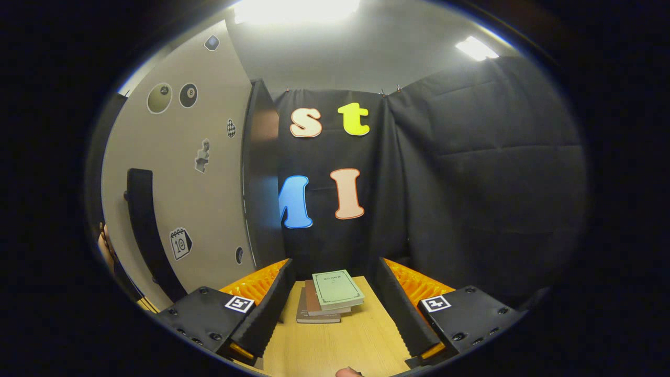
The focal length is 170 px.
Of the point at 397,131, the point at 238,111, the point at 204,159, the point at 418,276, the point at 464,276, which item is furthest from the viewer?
the point at 397,131

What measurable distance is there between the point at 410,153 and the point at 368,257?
27.24 inches

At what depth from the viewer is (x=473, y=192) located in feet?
1.68

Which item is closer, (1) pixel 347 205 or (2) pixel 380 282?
(2) pixel 380 282

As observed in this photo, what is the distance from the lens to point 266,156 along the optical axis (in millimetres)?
501

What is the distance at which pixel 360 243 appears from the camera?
883 millimetres

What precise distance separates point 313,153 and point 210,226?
27.57 inches

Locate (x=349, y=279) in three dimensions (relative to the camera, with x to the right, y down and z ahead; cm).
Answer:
(5.1, 37.1, 55.3)

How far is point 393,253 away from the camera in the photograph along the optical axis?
2.729ft

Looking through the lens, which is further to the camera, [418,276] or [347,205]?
[347,205]

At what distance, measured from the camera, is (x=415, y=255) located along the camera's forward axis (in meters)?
0.75

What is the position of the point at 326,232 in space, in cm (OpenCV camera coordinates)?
(-4.7, 23.4, 84.5)

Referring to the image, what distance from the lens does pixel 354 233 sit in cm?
87.8

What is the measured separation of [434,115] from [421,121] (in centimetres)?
8.8

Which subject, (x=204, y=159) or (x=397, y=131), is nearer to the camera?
(x=204, y=159)

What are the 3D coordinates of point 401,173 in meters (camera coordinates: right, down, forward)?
(0.354, -0.116, 0.846)

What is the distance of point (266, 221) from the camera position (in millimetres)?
466

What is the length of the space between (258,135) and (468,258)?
3.095ft

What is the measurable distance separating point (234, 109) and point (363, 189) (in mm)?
737

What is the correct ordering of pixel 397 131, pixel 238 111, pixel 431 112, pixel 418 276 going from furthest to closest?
pixel 397 131
pixel 431 112
pixel 238 111
pixel 418 276

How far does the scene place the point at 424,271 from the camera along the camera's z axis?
26.85 inches

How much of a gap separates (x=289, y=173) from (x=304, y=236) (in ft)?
1.21

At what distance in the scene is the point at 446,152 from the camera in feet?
2.02
